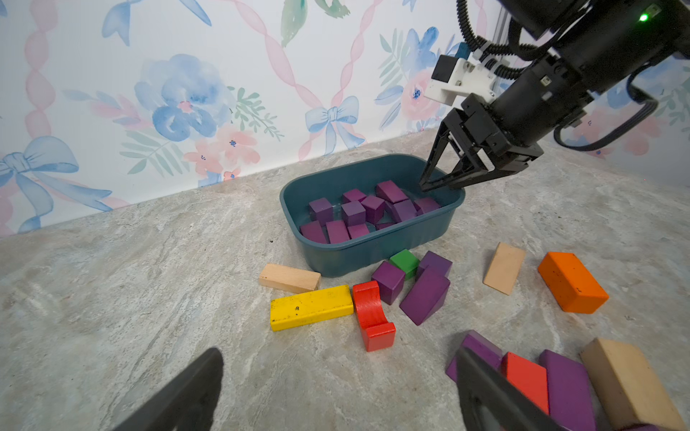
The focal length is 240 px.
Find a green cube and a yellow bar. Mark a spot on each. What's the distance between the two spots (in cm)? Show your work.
Green cube: pixel (403, 259), depth ≈ 30.8 cm
Yellow bar: pixel (324, 304), depth ≈ 26.5 cm
Gap across the image ≈ 10.5 cm
Depth gap = 30.8 - 26.5 = 4.3 cm
Total distance = √(gap across the image² + depth gap²) = √(10.5² + 4.3²) = 11.3 cm
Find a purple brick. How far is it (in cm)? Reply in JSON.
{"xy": [571, 410], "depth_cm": 18.6}
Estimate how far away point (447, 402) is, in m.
0.206
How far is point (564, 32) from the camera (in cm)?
20.0
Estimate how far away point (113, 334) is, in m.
0.267
